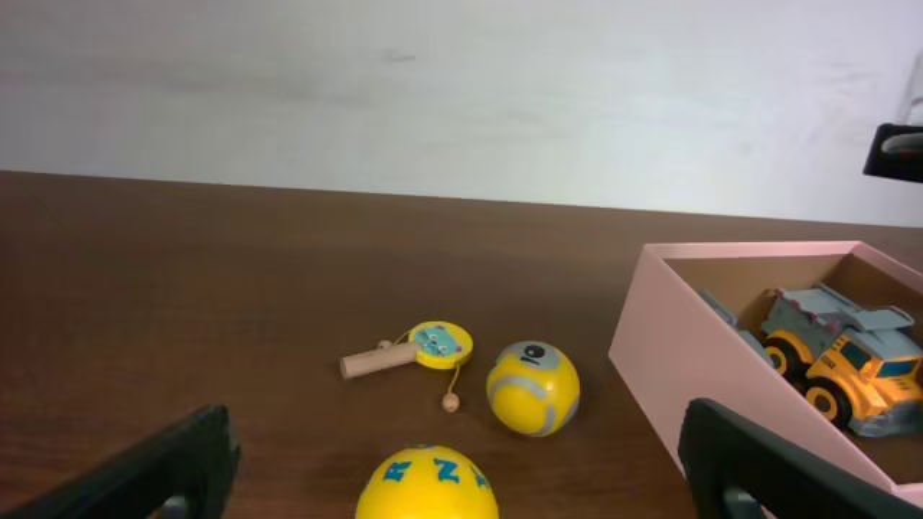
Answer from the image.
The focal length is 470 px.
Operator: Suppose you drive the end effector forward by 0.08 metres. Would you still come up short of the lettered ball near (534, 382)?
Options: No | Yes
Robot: Yes
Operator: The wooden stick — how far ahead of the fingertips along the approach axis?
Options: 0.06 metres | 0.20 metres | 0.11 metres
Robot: 0.20 metres
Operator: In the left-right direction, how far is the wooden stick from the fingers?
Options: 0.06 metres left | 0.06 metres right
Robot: 0.06 metres left
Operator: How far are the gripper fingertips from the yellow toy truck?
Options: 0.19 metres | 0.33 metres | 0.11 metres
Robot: 0.33 metres
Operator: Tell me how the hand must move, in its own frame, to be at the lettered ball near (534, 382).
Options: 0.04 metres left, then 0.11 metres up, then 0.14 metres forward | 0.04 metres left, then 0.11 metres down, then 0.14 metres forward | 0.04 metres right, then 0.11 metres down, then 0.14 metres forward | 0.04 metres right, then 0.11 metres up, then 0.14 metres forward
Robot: 0.04 metres right, then 0.11 metres down, then 0.14 metres forward
